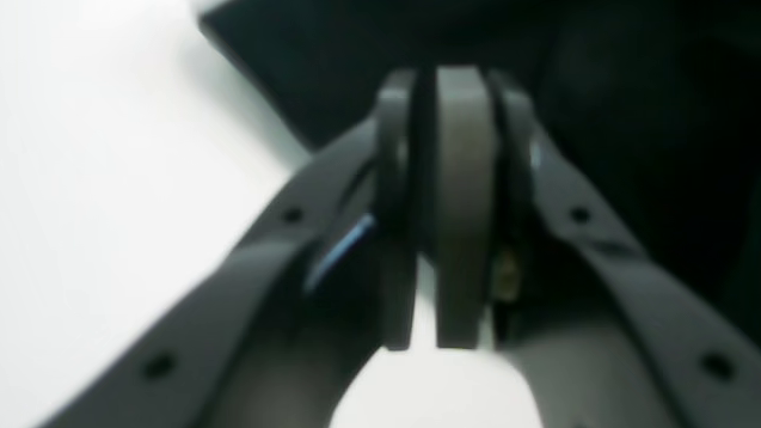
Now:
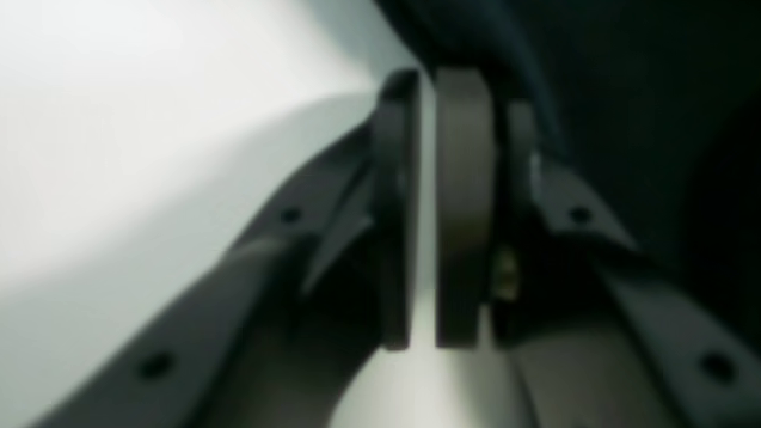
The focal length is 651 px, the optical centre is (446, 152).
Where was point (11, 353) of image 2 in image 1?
[98, 305]
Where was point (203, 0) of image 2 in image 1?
[200, 96]
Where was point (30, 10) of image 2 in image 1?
[108, 119]
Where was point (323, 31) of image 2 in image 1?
[265, 99]
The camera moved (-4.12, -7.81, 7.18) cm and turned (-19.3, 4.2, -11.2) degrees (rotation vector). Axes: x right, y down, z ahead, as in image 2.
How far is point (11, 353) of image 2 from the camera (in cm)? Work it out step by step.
Match in image 1: (98, 305)
Lens distortion: small
Without the rotation = (98, 305) rotated by (19.3, -4.2, 11.2) degrees = (33, 8)
Shift in y = 8 - 353 = -345 px
Pixels from centre = 8 - 152 = -144 px
Depth = (focal length * move down - pixels from centre * move ahead) / shift = (651 * (-7.81) - (-144) * 7.18) / (-345) = (-5084.31 - (-1033.92)) / (-345) = -4050.39 / (-345) = 11.7 cm
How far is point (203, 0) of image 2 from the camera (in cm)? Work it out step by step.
Match in image 1: (200, 96)
Lens distortion: small
Without the rotation = (200, 96) rotated by (19.3, -4.2, 11.2) degrees = (155, -207)
Shift in y = -207 - 0 = -207 px
Pixels from centre = -207 - 152 = -359 px
Depth = (focal length * move down - pixels from centre * move ahead) / shift = (651 * (-7.81) - (-359) * 7.18) / (-207) = (-5084.31 - (-2577.62)) / (-207) = -2506.69 / (-207) = 12.1 cm
